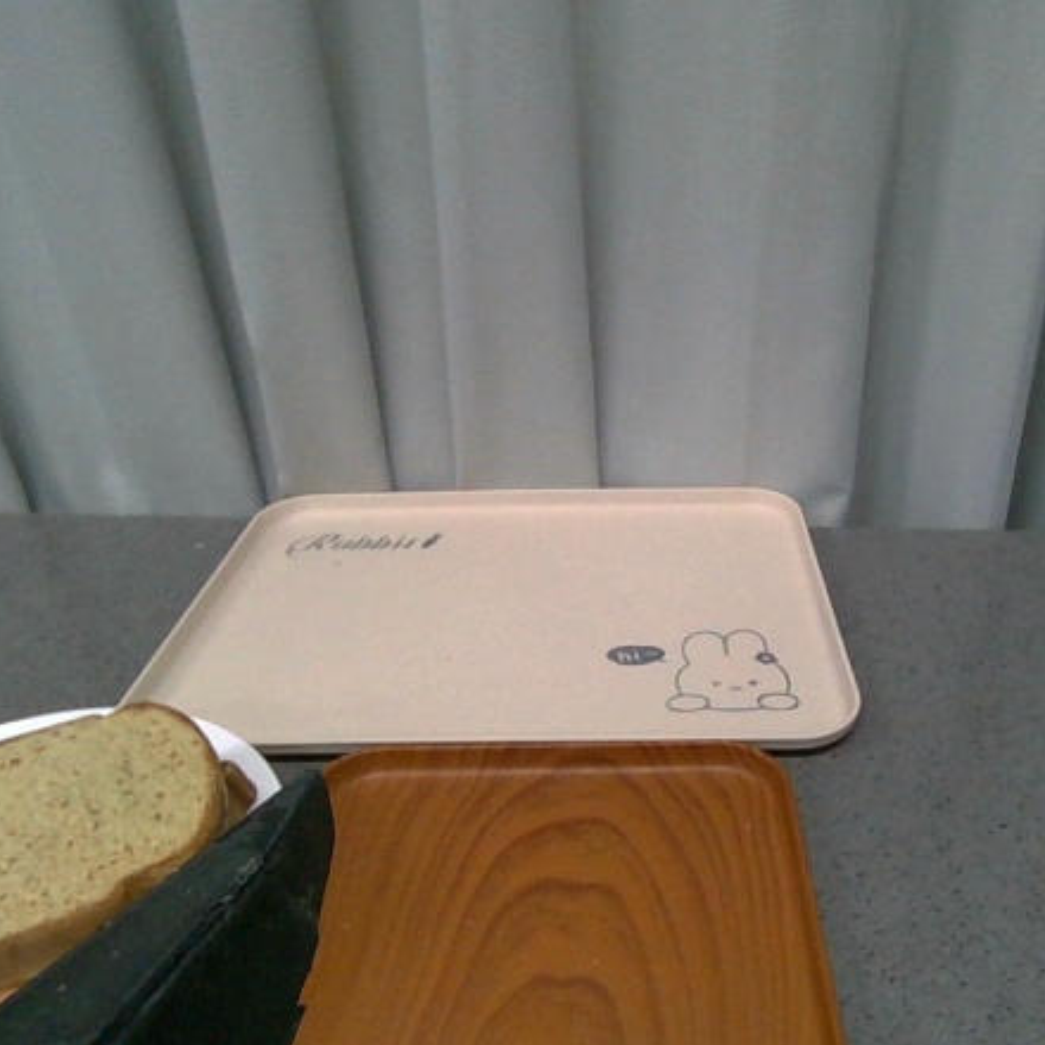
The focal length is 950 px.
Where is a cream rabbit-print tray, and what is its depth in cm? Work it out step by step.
Location: (407, 616)
Edges: (175, 626), (831, 616)
Apparent size = sqrt((831 - 175)^2 + (626 - 616)^2) = 656 px
Actual size ≈ 37.6 cm
Depth = focal length * actual size / apparent size = 950 * 37.6 / 656 = 54.5 cm
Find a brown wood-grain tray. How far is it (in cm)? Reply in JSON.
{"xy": [571, 932], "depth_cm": 36.9}
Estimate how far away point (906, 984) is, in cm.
35.0
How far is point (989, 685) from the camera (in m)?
0.50
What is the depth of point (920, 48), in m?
0.52
